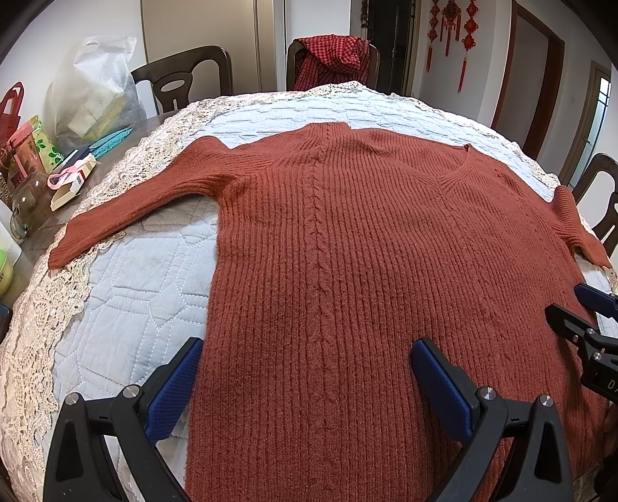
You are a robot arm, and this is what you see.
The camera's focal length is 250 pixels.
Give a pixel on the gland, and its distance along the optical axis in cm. no gland visible
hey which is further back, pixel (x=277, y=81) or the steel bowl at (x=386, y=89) steel bowl not found
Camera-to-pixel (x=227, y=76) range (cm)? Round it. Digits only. 58
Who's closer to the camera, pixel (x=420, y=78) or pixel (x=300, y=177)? pixel (x=300, y=177)
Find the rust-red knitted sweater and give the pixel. (x=351, y=253)
